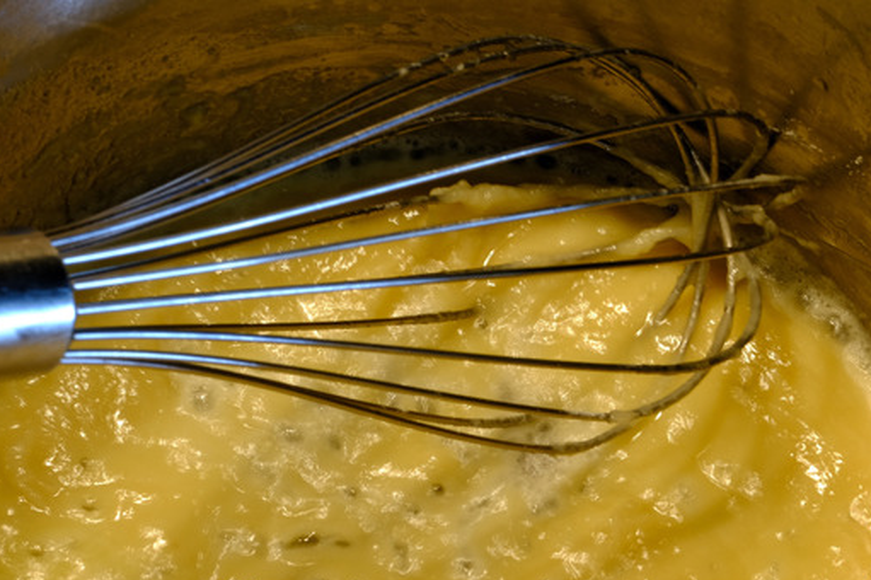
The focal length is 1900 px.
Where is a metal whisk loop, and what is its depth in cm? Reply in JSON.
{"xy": [428, 335], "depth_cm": 30.6}
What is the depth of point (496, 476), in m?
0.29
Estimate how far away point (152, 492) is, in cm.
28.7
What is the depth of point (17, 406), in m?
0.29
